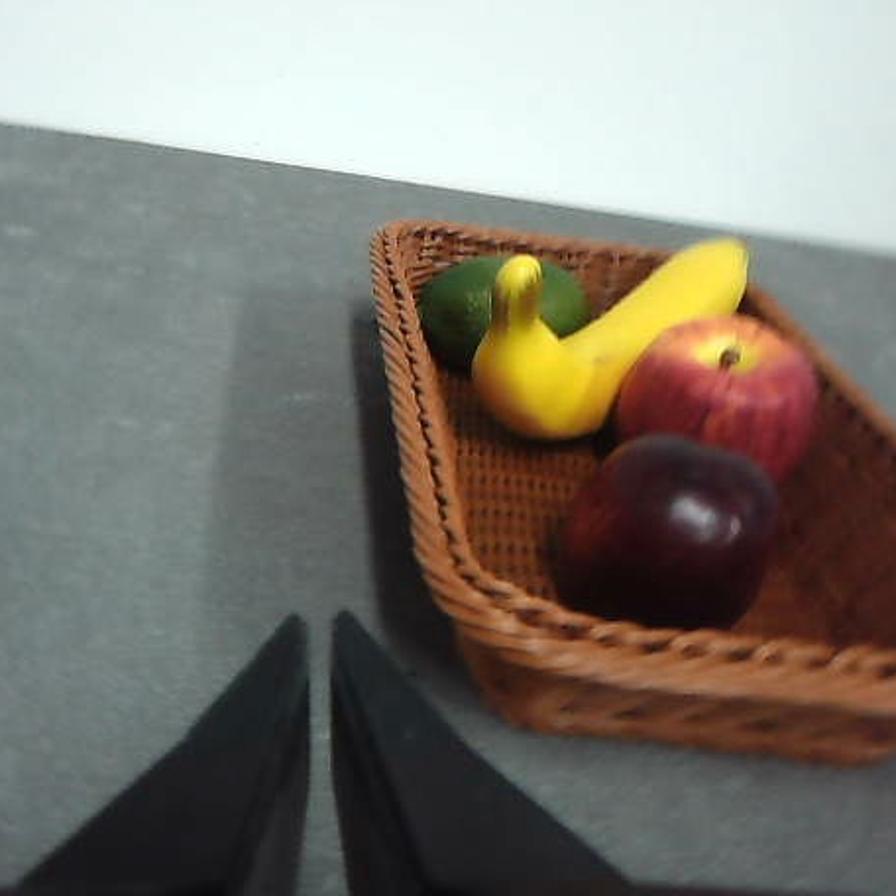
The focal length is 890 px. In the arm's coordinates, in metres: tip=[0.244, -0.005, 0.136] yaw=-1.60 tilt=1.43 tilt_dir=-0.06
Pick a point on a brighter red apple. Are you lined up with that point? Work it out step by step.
Brighter red apple: pixel (720, 380)
Spot straight below the gripper: below the image
Error right in the image ~ 0.152 m
Error up in the image ~ 0.200 m
Image right, in the arm's axes = (cos(yaw), sin(yaw)) = (cos(-1.60), sin(-1.60)) = (-0.029, -1.000)
Image up, in the arm's axes = (-sin(yaw), cos(yaw)) = (1.000, -0.029)
Move = error right * image right + error up * image up = 0.152 * (-0.029, -1.000) + 0.200 * (1.000, -0.029) = (0.196, -0.158) m
Goal = tip + move = (0.244, -0.005) + (0.196, -0.158) = (0.440, -0.163) m
Length of the move = sqrt(0.196**2 + (-0.158)**2) = 0.252 m
Lined up (within 0.02 m)? 0.252 >= 0.02, so no
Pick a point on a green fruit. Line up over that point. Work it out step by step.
Green fruit: pixel (452, 297)
Spot straight below the gripper: below the image
Error right in the image ~ 0.070 m
Error up in the image ~ 0.291 m
Image right, in the arm's axes = (cos(yaw), sin(yaw)) = (cos(-1.60), sin(-1.60)) = (-0.029, -1.000)
Image up, in the arm's axes = (-sin(yaw), cos(yaw)) = (1.000, -0.029)
Move = error right * image right + error up * image up = 0.070 * (-0.029, -1.000) + 0.291 * (1.000, -0.029) = (0.289, -0.078) m
Goal = tip + move = (0.244, -0.005) + (0.289, -0.078) = (0.533, -0.083) m
Length of the move = sqrt(0.289**2 + (-0.078)**2) = 0.299 m
Already lined up (within 0.02 m)? 0.299 >= 0.02, so no
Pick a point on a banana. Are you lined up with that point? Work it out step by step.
Banana: pixel (549, 386)
Spot straight below the gripper: below the image
Error right in the image ~ 0.097 m
Error up in the image ~ 0.212 m
Image right, in the arm's axes = (cos(yaw), sin(yaw)) = (cos(-1.60), sin(-1.60)) = (-0.029, -1.000)
Image up, in the arm's axes = (-sin(yaw), cos(yaw)) = (1.000, -0.029)
Move = error right * image right + error up * image up = 0.097 * (-0.029, -1.000) + 0.212 * (1.000, -0.029) = (0.209, -0.103) m
Goal = tip + move = (0.244, -0.005) + (0.209, -0.103) = (0.453, -0.108) m
Length of the move = sqrt(0.209**2 + (-0.103)**2) = 0.233 m
Lined up (within 0.02 m)? 0.233 >= 0.02, so no
